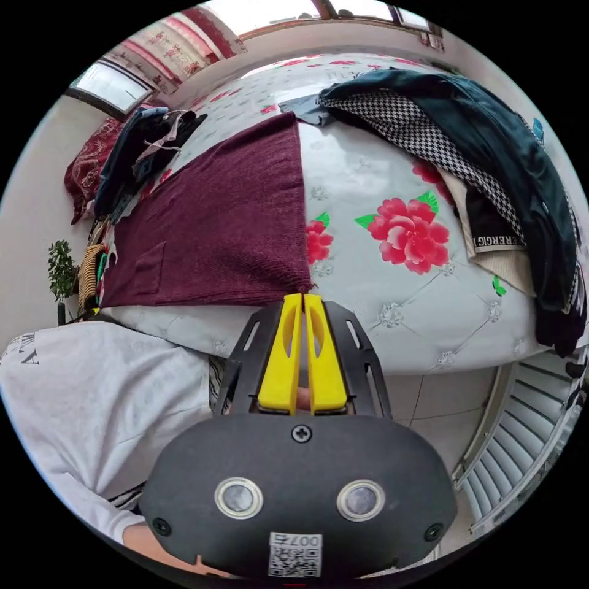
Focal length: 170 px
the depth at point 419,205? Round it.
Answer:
22 centimeters or so.
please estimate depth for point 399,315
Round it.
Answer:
Depth: 21 centimeters.
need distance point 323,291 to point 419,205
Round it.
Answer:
Around 23 centimeters, point to point.
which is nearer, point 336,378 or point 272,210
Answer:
It looks like point 336,378 is nearer.
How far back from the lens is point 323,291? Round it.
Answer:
It's about 25 centimeters away.
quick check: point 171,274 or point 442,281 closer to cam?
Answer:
Point 442,281 is in front.
